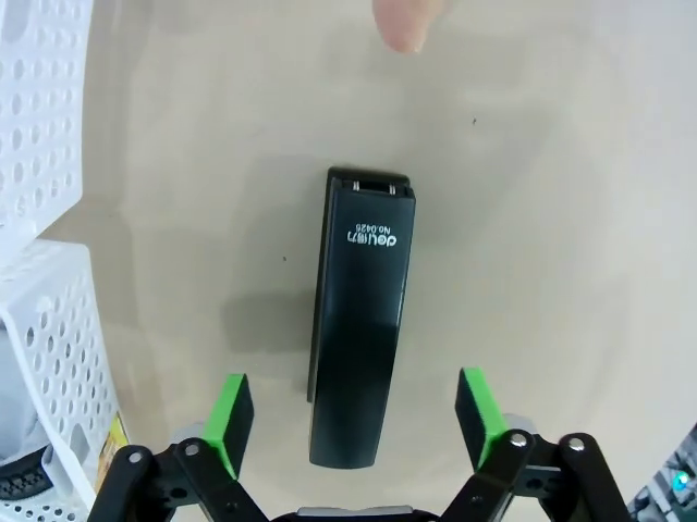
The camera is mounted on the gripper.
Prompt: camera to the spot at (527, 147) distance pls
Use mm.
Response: 152 millimeters

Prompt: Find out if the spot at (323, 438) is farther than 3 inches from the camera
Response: yep

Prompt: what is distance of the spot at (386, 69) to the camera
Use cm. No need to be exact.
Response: 14 centimeters

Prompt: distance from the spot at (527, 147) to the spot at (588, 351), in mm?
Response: 131 millimeters

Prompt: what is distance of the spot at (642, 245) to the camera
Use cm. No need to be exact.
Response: 17 centimeters

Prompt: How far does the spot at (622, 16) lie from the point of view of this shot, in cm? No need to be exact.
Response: 12 centimeters

